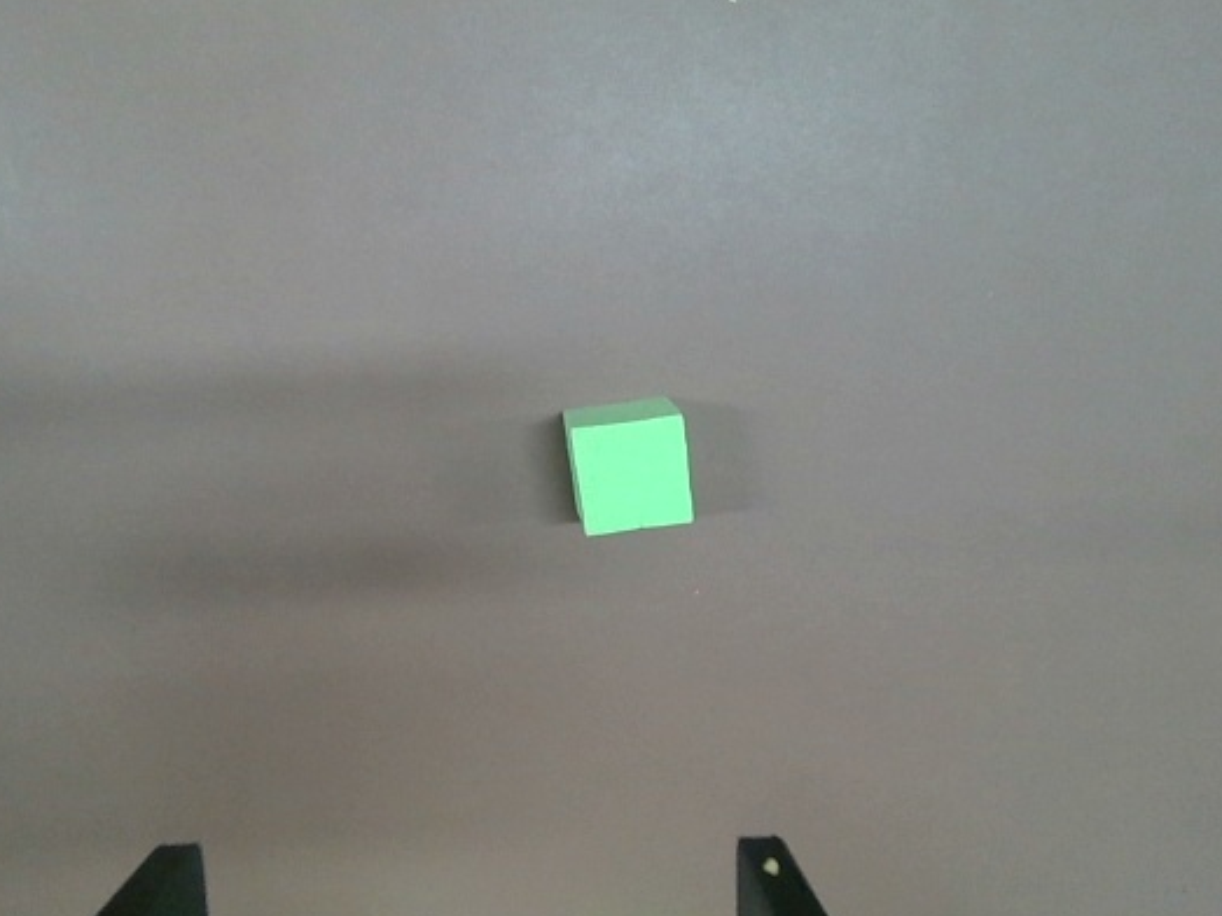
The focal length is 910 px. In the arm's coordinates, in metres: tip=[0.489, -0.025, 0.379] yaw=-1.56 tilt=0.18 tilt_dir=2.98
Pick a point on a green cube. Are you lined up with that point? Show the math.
Green cube: pixel (627, 466)
Going straight down, the gripper lands at: (527, 434)
Error right in the picture ≈ 0.054 m
Error up in the picture ≈ -0.007 m
Picture right, in the arm's axes = (cos(yaw), sin(yaw)) = (cos(-1.56), sin(-1.56)) = (0.011, -1.000)
Picture up, in the arm's axes = (-sin(yaw), cos(yaw)) = (1.000, 0.011)
Move = error right × picture right + error up × picture up = 0.054 × (0.011, -1.000) + (-0.007) × (1.000, 0.011) = (-0.006, -0.054) m
Goal = tip + move = (0.489, -0.025) + (-0.006, -0.054) = (0.483, -0.079) m
Length of the move = √((-0.006)² + (-0.054)²) = 0.054 m
Lined up (within 0.02 m)? 0.054 ≥ 0.02, so no
